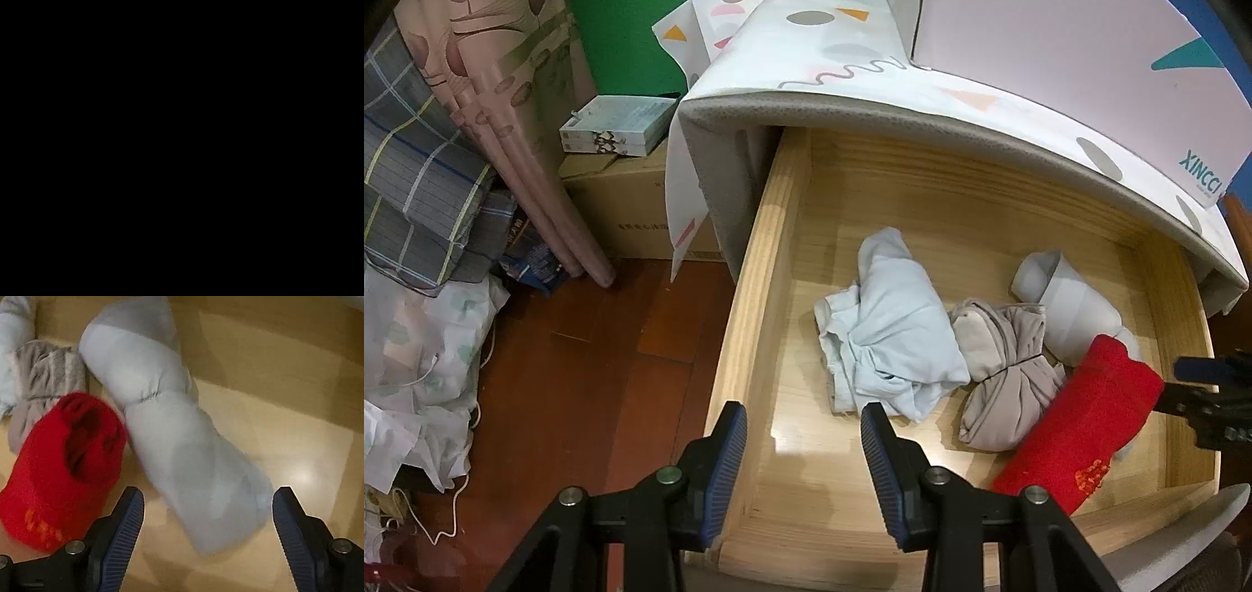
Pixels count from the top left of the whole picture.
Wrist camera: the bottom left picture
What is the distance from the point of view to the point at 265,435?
7.72 inches

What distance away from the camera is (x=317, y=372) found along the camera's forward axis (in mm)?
194

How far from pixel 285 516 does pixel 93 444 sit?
10.3cm

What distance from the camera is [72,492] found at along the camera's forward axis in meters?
0.145

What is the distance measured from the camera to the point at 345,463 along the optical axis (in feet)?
0.608

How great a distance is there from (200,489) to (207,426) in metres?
0.038

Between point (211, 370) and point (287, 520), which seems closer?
point (287, 520)

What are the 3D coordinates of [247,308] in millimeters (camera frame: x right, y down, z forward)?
(52, -110, 206)

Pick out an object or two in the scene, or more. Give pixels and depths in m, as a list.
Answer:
- grey-white roll (165, 402): 0.158 m
- red roll (60, 476): 0.141 m

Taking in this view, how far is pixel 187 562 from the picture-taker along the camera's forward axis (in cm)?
19.5

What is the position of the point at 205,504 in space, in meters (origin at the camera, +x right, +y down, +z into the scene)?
(0.014, 0.037, 0.167)

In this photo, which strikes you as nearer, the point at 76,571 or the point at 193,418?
the point at 76,571

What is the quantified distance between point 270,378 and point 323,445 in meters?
0.065

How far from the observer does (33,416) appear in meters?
0.180

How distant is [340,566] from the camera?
0.218ft

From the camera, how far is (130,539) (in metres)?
0.105

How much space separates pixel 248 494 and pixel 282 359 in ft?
0.347
